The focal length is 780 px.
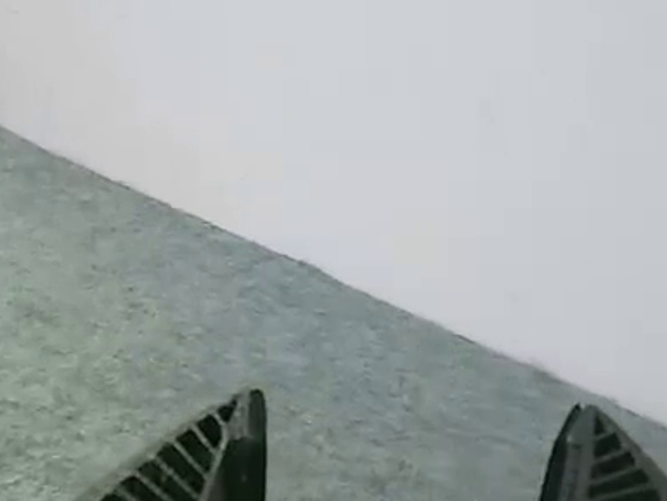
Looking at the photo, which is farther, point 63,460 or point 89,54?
point 89,54

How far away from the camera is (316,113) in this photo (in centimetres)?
55.9

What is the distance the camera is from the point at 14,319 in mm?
501

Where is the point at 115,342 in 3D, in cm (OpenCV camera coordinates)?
(-14.0, 5.9, 49.6)

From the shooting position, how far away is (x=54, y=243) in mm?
619

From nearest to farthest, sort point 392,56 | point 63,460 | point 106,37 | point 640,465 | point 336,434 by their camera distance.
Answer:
point 640,465
point 63,460
point 336,434
point 392,56
point 106,37

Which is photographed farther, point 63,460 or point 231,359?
point 231,359

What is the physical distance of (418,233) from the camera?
1.758ft

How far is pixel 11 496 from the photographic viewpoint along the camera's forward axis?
0.35m

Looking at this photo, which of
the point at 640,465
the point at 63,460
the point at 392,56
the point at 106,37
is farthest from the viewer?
the point at 106,37

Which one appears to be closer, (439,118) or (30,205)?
(439,118)

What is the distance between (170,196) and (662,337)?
391mm

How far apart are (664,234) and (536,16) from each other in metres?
0.15

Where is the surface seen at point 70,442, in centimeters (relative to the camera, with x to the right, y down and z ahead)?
(-13.5, 9.9, 39.5)

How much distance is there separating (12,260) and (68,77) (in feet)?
0.62

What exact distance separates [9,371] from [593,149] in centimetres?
36.3

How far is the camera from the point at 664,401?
0.47 m

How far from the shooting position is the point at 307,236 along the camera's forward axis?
58.7cm

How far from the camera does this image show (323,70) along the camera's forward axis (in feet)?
1.80

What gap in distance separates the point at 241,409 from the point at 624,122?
1.258ft

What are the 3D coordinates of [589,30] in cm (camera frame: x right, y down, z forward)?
(14.5, -12.4, 45.1)

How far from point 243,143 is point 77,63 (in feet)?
0.61

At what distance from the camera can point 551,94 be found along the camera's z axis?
1.540 feet
